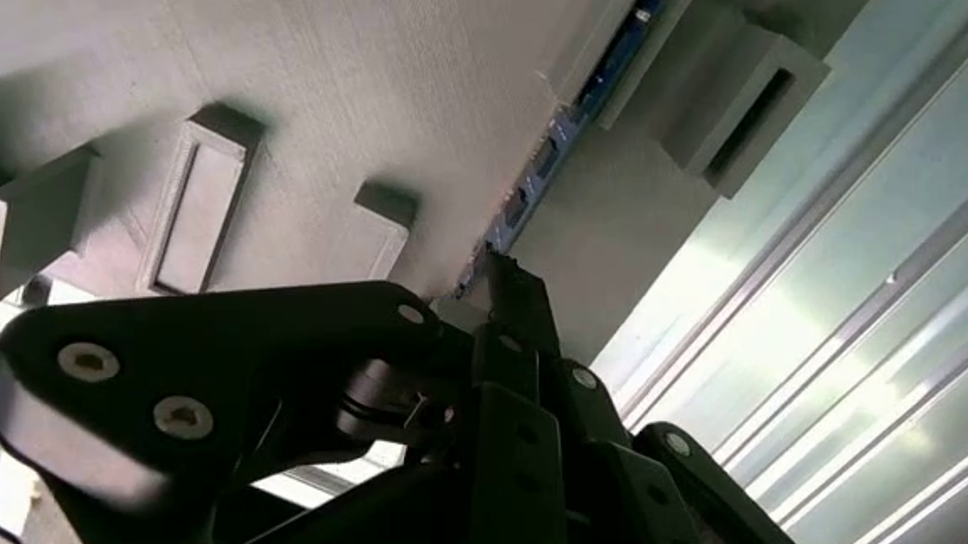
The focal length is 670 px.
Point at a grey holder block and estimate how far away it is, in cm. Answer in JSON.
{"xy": [219, 138], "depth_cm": 17.3}
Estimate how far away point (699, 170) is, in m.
0.17
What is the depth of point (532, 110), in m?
0.17
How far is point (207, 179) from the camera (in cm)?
17.9
